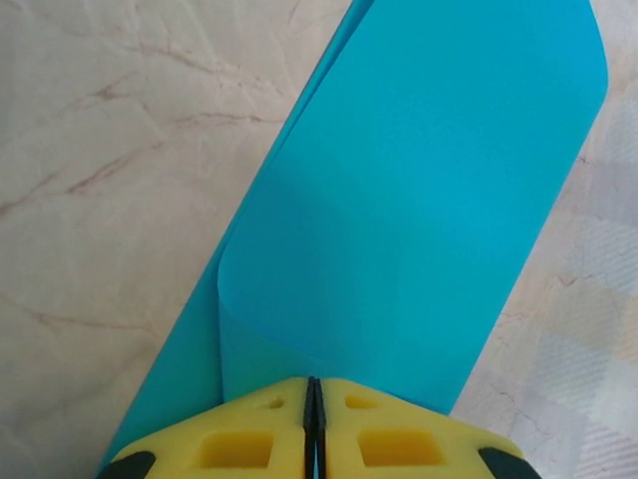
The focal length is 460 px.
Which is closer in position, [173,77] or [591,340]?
[173,77]

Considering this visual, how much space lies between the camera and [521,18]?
4.58 inches

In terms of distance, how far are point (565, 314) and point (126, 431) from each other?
19.1cm

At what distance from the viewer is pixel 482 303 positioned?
140 mm

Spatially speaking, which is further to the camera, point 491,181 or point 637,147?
point 637,147

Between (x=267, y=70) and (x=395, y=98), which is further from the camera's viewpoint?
(x=395, y=98)

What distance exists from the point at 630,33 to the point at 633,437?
0.393 metres

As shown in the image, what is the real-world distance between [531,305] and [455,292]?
2.41 inches

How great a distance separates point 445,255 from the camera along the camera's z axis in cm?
12.0

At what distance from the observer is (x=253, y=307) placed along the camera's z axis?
0.081 meters

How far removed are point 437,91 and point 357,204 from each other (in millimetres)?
32

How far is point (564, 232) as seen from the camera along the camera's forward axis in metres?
0.177

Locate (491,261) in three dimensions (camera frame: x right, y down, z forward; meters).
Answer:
(0.051, 0.007, 0.138)

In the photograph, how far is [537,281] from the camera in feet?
0.558

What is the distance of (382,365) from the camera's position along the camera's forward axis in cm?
11.1

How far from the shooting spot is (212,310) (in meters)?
0.074

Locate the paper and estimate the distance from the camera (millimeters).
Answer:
(411, 178), 102 millimeters

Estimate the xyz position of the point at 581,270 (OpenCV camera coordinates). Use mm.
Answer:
(114, 13, 202)
